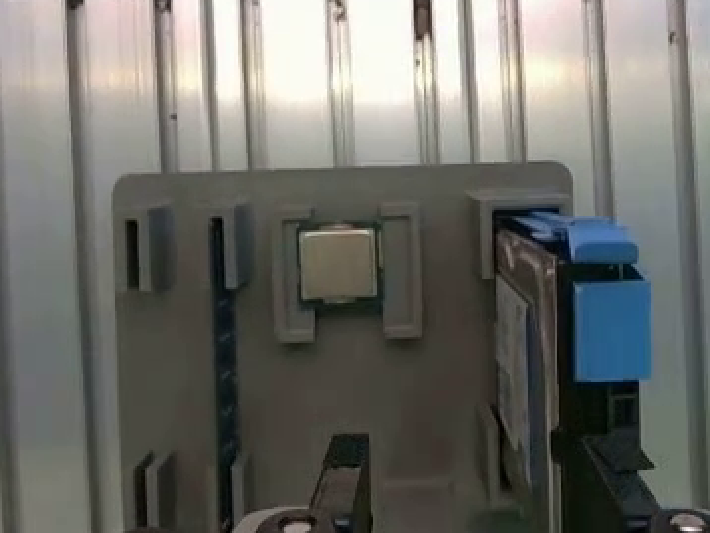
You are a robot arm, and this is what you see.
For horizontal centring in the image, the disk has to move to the left.
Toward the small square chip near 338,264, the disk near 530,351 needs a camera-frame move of 7.1 cm left, 1.6 cm up and 9.3 cm forward.
